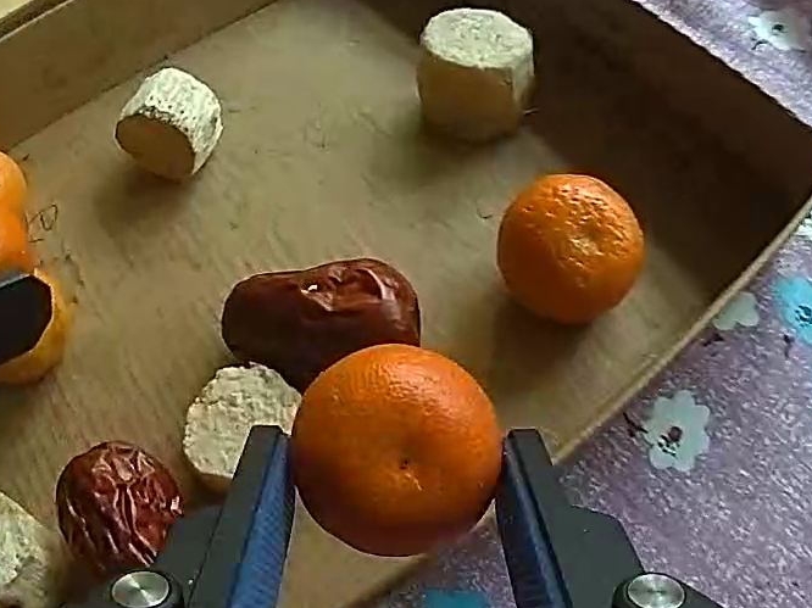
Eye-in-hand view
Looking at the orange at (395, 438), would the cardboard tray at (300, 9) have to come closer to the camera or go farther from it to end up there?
Closer
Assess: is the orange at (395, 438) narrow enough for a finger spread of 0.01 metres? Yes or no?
No
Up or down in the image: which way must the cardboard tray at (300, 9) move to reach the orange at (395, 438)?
Down
